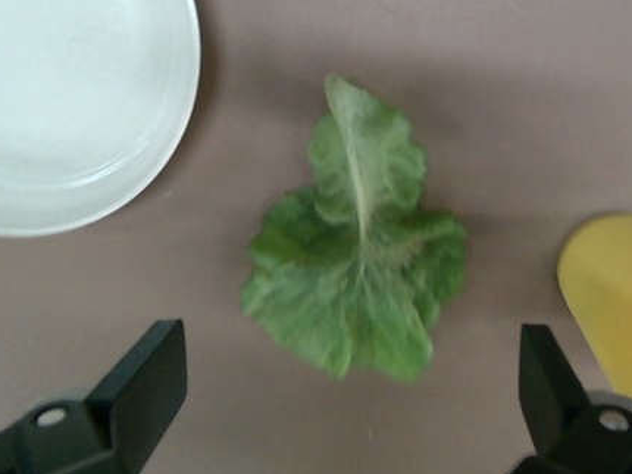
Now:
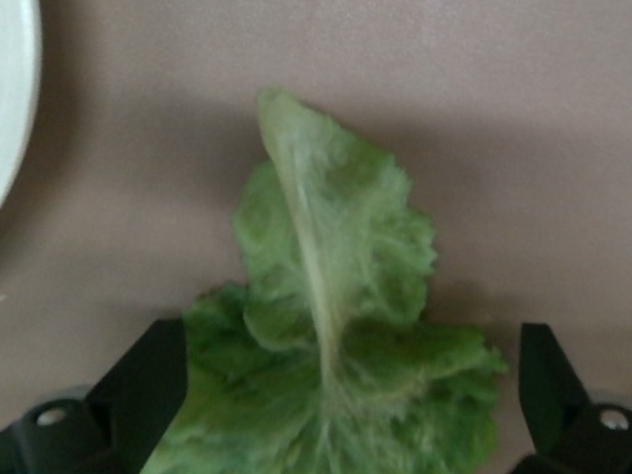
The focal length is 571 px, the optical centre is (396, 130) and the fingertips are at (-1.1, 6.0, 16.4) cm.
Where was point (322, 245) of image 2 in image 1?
[361, 162]
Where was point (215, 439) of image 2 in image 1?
[300, 271]
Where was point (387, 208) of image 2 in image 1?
[397, 141]
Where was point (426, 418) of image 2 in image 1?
[421, 267]
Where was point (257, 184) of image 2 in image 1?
[322, 127]
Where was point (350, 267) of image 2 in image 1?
[376, 175]
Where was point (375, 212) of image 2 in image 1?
[391, 143]
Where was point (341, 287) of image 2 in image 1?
[371, 186]
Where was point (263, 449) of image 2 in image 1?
[327, 277]
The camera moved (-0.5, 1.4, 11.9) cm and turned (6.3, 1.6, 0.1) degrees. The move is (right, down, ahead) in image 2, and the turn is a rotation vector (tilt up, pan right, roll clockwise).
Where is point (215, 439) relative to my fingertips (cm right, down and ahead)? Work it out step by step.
Match in image 1: (300, 271)
Lens distortion: small
Without the rotation = (300, 271) rotated by (-6.3, -1.6, -0.1) degrees = (280, 341)
Disparity in y = 341 - 439 = -98 px
Pixels from centre = 341 - 130 = 211 px
Depth = (focal length * move down - pixels from centre * move ahead) / disparity = (571 * 1.4 - 211 * 11.9) / (-98) = (799.4 - 2510.9) / (-98) = -1711.5 / (-98) = 17.5 cm
Right of the camera = (x - centre x) * depth / focal length = (215 - 396) * 17.5 / 571 = -5.5 cm
Down from the camera = (y - centre y) * depth / focal length = (439 - 130) * 17.5 / 571 = 9.5 cm
Offset = (right, down, depth) - fingertips = (-5.5, 9.5, 17.5) - (-1.1, 6.0, 16.4) = (-4.4, 3.5, 1.1) cm
Between the fingers? no
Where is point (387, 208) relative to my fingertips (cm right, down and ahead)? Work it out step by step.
Match in image 1: (397, 141)
Lens distortion: small
Without the rotation = (397, 141) rotated by (-6.3, -1.6, -0.1) degrees = (381, 204)
Disparity in x = 381 - 387 = -6 px, too small to triangulate
Depth by eye ≈ 16.9 cm
Right of the camera = (x - centre x) * depth / focal length = (387 - 396) * 16.9 / 571 = -0.3 cm
Down from the camera = (y - centre y) * depth / focal length = (208 - 130) * 16.9 / 571 = 2.3 cm
Offset = (right, down, depth) - fingertips = (-0.3, 2.3, 16.9) - (-1.1, 6.0, 16.4) = (0.8, -3.7, 0.5) cm
Between the fingers? no
